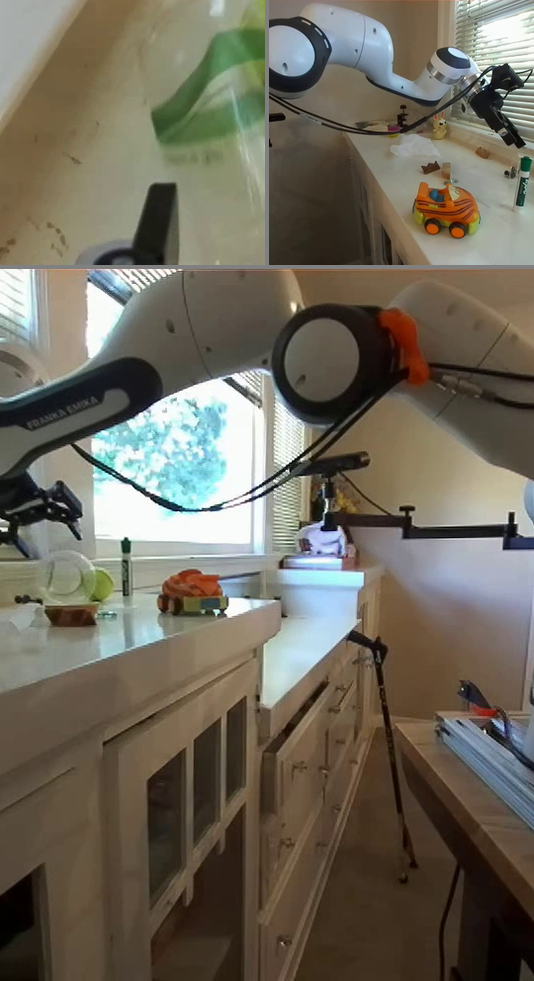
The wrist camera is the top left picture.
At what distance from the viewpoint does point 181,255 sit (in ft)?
0.824

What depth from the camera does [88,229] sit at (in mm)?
250

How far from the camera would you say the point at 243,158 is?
10.85 inches

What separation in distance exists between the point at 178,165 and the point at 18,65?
0.100 metres

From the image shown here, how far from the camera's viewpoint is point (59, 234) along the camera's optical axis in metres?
0.247

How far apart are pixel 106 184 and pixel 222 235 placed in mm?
55

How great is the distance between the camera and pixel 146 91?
283 millimetres

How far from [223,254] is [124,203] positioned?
0.048 metres

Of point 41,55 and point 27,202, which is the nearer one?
point 41,55

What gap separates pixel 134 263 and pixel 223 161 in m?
0.162

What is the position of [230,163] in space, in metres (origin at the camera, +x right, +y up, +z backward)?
(0.046, -0.015, -0.274)

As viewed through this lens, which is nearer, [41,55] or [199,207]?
[41,55]

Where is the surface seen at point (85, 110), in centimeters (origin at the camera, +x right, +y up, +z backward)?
(-2.0, 1.0, -27.4)

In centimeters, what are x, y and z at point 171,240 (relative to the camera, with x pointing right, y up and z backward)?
(0.9, -2.5, -13.6)

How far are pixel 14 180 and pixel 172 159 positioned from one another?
0.068m

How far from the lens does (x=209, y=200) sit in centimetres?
26.5

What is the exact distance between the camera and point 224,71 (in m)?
0.236

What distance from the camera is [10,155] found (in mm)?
259

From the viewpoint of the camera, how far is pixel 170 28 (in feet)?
0.969

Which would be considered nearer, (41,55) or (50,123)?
(41,55)
